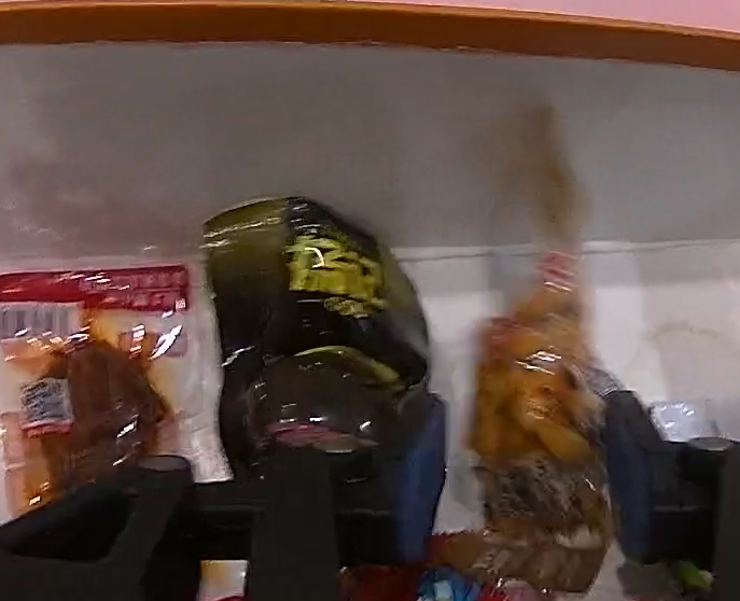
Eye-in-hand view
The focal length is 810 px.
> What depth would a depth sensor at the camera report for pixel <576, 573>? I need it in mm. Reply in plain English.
The camera sees pixel <576, 573> at a depth of 142 mm.
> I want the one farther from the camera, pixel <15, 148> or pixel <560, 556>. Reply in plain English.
Looking at pixel <15, 148> and pixel <560, 556>, the one further back is pixel <15, 148>.
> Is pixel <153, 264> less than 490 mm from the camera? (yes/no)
Yes
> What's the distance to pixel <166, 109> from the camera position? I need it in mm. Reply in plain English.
The camera's distance to pixel <166, 109> comes out to 176 mm.
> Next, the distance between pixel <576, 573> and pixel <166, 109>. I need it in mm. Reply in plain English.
Going straight from pixel <576, 573> to pixel <166, 109> covers 131 mm.
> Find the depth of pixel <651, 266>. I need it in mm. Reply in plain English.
The estimated depth of pixel <651, 266> from the camera is 274 mm.
